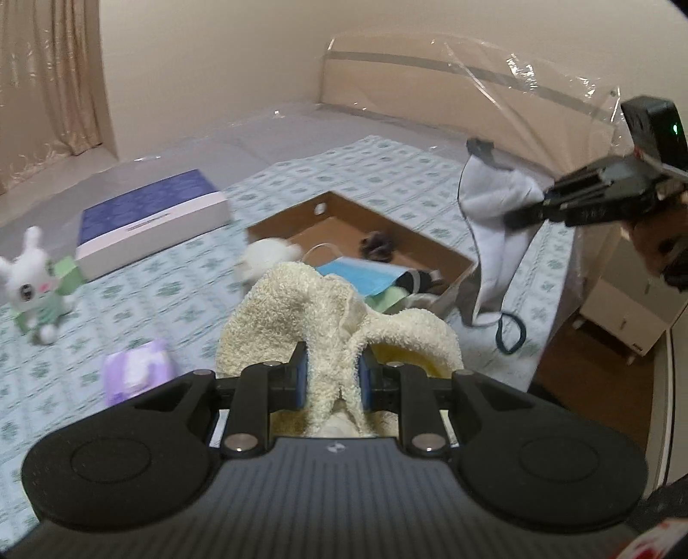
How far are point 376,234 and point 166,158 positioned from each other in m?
0.933

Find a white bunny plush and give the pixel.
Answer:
[34,283]

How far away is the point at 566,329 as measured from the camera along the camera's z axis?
1.159 m

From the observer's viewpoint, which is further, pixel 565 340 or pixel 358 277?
pixel 565 340

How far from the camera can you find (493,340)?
0.437m

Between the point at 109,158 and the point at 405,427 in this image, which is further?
the point at 109,158

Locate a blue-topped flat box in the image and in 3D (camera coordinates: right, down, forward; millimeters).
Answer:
[150,215], at (-393, -122, 599)

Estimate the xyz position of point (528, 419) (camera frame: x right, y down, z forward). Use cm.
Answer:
(4.5, 3.4, 5.9)

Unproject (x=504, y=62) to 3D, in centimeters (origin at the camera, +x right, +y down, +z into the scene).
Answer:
(71.1, -88.2, 100.4)

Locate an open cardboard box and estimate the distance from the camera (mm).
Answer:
(447, 254), 516 mm

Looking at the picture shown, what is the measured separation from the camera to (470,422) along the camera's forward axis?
6.8 cm

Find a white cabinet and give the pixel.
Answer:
(623, 310)

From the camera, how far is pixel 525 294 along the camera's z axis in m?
0.520

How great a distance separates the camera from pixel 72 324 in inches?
16.99

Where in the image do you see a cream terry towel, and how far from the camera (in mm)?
(317, 310), 135 mm

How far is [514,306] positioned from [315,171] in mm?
632

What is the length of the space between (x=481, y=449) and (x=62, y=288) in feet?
2.299

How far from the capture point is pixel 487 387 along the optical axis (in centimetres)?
8.0

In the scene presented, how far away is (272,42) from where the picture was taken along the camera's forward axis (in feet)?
4.360

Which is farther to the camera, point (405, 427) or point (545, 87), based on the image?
point (545, 87)

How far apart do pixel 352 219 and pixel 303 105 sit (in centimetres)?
129.3

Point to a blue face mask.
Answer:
(365,278)

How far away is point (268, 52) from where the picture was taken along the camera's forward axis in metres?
1.351
